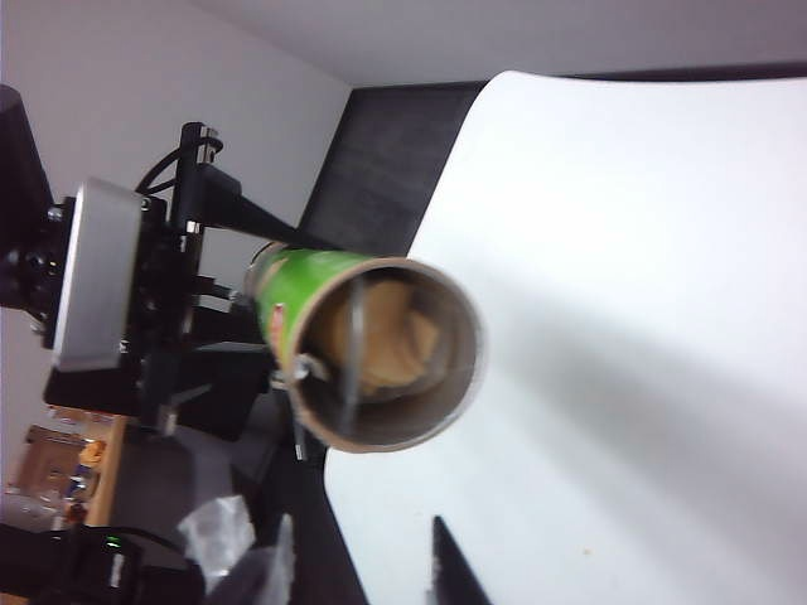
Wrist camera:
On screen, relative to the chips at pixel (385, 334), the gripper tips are lower.
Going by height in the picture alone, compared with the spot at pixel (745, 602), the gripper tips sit higher.
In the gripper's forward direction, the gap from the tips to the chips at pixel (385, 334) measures 0.112m.
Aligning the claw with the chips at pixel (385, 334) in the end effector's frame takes 0.003m to the left and 0.040m down.
